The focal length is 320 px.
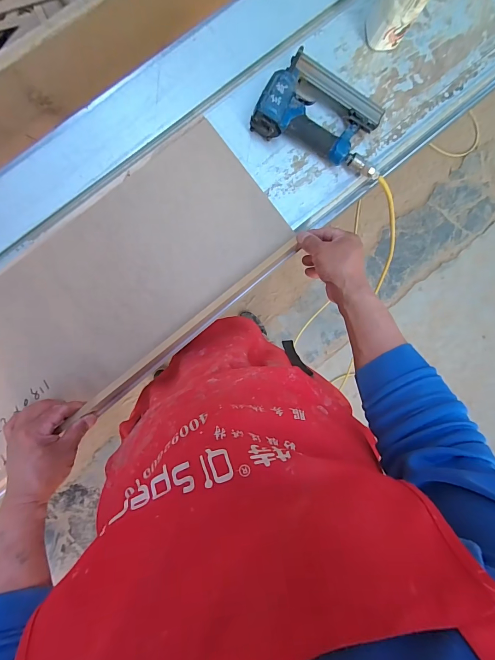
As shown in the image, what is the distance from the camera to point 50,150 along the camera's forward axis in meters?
0.518

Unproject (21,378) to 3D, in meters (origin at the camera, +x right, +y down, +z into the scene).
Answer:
(-0.365, 0.079, 0.524)

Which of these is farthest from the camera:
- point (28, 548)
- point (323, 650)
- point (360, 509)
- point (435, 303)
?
point (435, 303)

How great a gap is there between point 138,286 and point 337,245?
32.3 cm

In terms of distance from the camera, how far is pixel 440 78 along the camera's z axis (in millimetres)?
604

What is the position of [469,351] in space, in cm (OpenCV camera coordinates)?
(110.3, 10.9, 160.9)

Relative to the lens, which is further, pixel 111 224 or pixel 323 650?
pixel 111 224

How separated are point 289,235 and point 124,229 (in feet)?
0.910

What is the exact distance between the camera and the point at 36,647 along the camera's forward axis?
0.698 feet

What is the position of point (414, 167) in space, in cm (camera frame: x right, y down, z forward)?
(79.5, -77.1, 154.0)

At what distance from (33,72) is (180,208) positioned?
612mm

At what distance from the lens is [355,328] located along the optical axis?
44.7cm

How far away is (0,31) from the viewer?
1.060 metres

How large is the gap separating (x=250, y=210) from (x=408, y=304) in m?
1.268

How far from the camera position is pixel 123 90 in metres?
0.533

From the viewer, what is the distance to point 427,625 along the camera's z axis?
0.162 meters

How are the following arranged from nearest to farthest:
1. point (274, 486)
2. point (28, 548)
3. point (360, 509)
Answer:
point (360, 509)
point (274, 486)
point (28, 548)

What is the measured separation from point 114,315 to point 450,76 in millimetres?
754

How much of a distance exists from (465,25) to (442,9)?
0.170 feet

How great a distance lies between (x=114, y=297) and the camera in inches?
21.28

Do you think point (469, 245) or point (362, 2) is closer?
point (362, 2)

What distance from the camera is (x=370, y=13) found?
57.5cm

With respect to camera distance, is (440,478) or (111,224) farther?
(111,224)
